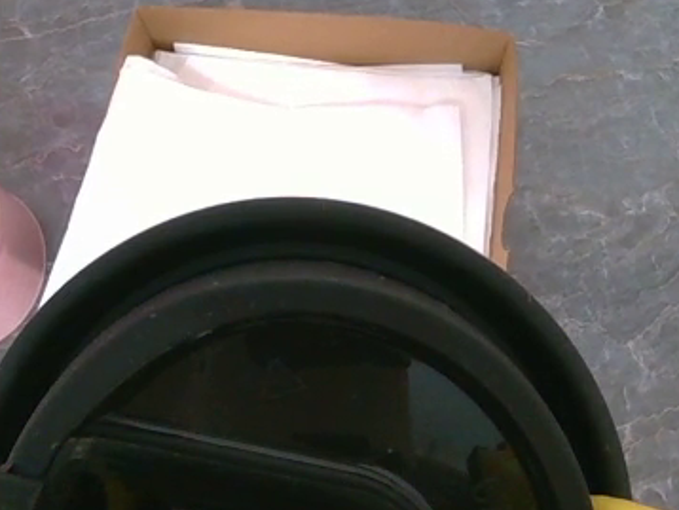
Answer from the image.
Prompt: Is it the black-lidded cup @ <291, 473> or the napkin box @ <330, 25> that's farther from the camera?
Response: the napkin box

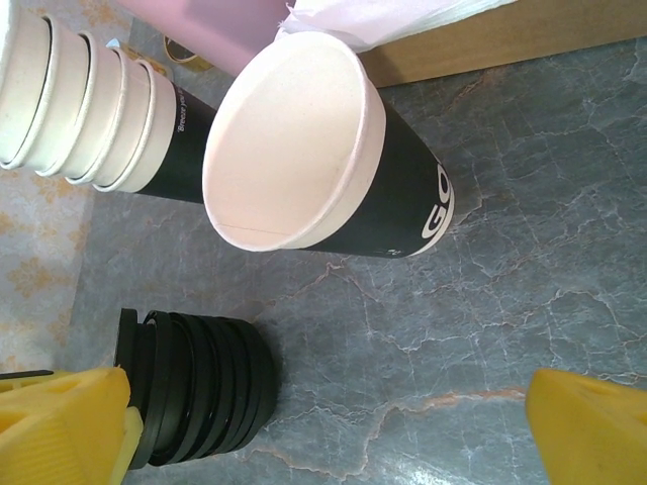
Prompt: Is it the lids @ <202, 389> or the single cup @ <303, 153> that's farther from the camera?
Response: the lids

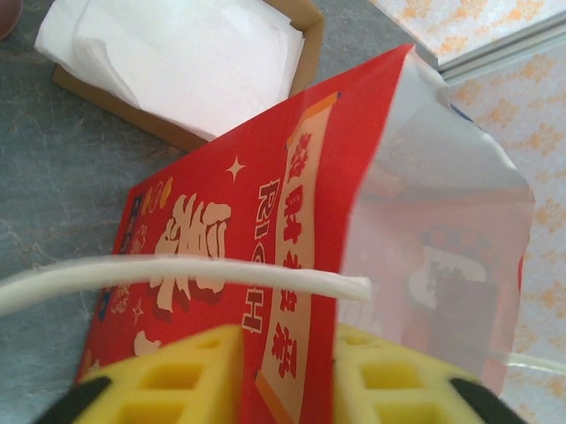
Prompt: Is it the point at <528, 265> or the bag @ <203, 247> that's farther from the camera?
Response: the point at <528, 265>

